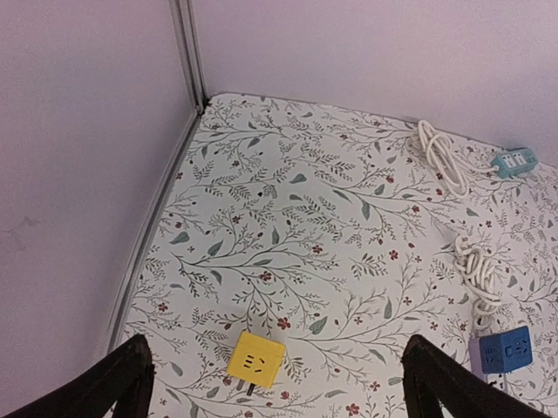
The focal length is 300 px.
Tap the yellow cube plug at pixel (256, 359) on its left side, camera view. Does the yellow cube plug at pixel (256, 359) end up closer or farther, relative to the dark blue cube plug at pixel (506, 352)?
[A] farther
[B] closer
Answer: B
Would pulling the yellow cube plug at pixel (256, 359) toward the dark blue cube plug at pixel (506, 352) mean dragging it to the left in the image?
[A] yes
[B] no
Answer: B
